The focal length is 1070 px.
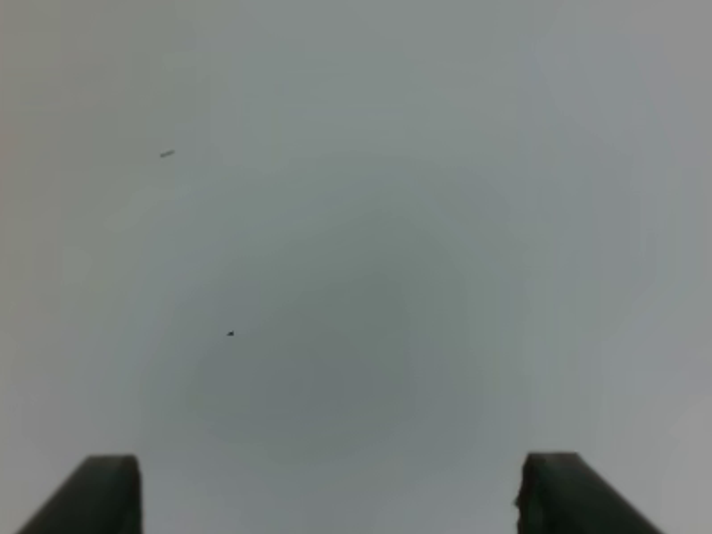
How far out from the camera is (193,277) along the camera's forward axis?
481mm

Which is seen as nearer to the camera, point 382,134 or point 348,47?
point 382,134

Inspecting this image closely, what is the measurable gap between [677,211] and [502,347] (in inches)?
4.21

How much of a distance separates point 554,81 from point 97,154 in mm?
233

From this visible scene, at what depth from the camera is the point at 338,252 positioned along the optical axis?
48.5 centimetres

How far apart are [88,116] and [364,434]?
243 mm

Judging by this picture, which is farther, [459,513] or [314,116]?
[314,116]

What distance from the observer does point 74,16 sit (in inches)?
24.09

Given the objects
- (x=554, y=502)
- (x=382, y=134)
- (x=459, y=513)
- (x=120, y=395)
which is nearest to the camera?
(x=554, y=502)

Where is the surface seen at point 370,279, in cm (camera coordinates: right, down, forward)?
(0.6, 0.5, 47.4)

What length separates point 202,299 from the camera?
47.4cm

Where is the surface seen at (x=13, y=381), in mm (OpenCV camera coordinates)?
(-146, 49, 452)

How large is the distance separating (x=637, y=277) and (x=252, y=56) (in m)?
0.239

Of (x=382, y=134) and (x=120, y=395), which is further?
(x=382, y=134)

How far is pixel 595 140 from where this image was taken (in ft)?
1.699

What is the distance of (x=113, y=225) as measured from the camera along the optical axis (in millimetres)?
506

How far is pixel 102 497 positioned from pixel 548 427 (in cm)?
33.6

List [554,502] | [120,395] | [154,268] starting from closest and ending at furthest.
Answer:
[554,502], [120,395], [154,268]

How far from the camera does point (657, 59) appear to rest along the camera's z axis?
1.804ft

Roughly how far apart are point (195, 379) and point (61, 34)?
258 mm

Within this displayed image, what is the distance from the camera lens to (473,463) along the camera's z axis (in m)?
0.414

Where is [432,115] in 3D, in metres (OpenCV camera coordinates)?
(0.038, -0.075, 0.537)

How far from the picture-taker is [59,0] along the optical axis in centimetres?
62.3
